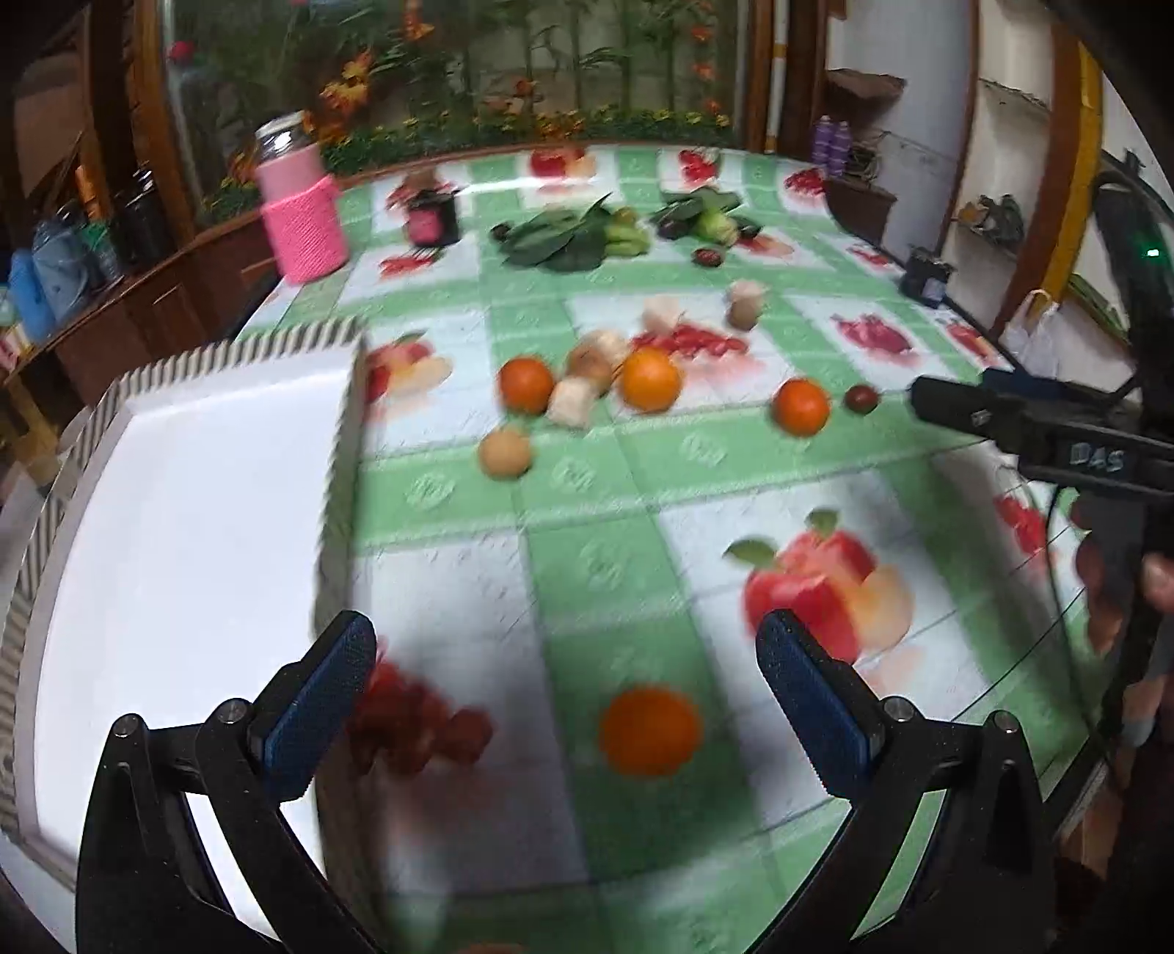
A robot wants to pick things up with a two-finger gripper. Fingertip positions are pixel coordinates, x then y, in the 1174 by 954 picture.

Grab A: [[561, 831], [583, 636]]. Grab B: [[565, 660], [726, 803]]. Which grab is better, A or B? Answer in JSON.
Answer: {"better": "B", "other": "misses"}

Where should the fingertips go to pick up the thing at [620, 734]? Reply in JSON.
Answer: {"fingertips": [[591, 679], [700, 788]]}

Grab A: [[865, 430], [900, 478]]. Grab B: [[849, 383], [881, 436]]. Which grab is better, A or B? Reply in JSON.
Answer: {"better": "B", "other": "misses"}

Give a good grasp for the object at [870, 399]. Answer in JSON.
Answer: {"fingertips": [[842, 388], [875, 428]]}

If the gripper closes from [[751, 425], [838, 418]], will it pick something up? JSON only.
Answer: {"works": true}

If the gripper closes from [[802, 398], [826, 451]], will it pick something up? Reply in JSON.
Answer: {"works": true}

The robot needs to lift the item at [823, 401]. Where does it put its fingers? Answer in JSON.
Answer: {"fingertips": [[753, 399], [837, 443]]}

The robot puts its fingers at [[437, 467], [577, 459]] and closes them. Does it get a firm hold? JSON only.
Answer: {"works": true}

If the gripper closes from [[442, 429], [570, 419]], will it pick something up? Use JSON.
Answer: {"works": false, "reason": "misses"}

